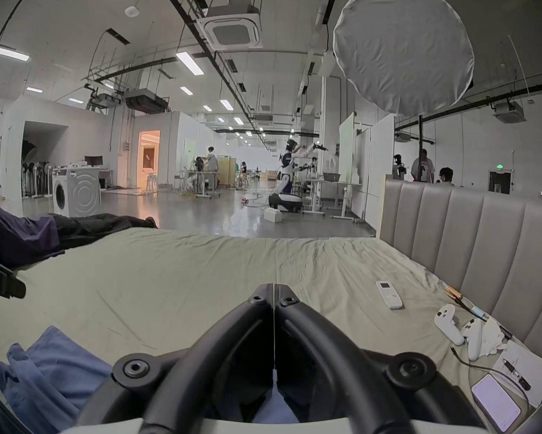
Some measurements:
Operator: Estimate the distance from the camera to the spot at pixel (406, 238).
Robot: Approx. 0.79 metres
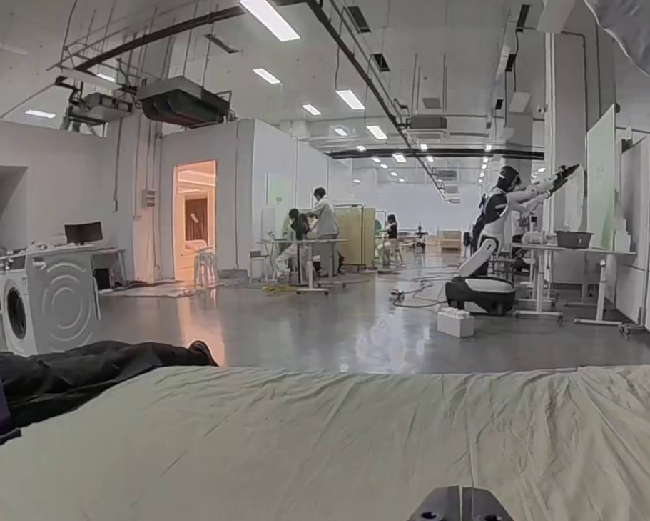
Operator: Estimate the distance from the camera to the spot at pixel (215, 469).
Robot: Approx. 0.58 metres
